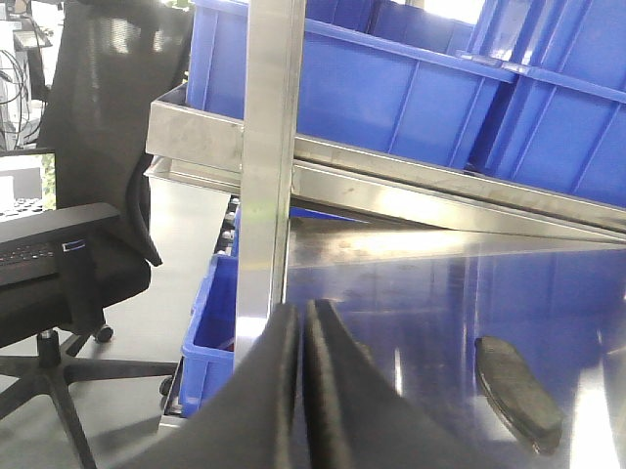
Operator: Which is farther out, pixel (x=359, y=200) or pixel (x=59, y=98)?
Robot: pixel (x=59, y=98)
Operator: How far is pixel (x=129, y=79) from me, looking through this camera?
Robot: 1.037 meters
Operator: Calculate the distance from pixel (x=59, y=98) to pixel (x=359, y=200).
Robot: 0.829 meters
